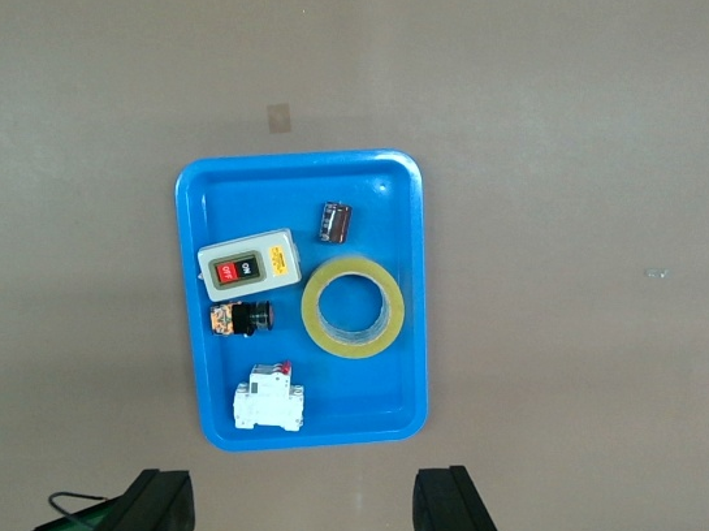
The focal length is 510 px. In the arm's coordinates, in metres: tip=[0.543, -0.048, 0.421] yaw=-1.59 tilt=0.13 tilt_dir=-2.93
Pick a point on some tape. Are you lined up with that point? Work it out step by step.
Tape: pixel (371, 341)
Spot straight below the gripper: (315, 289)
Error right in the image ≈ 0.059 m
Error up in the image ≈ -0.060 m
Image right, in the arm's axes = (cos(yaw), sin(yaw)) = (cos(-1.59), sin(-1.59)) = (-0.019, -1.000)
Image up, in the arm's axes = (-sin(yaw), cos(yaw)) = (1.000, -0.019)
Move = error right * image right + error up * image up = 0.059 * (-0.019, -1.000) + (-0.060) * (1.000, -0.019) = (-0.061, -0.058) m
Target = tip + move = (0.543, -0.048) + (-0.061, -0.058) = (0.482, -0.106) m
Distance to move = sqrt((-0.061)^2 + (-0.058)^2) = 0.084 m
Lined up (within 0.02 m)? 0.084 >= 0.02, so no
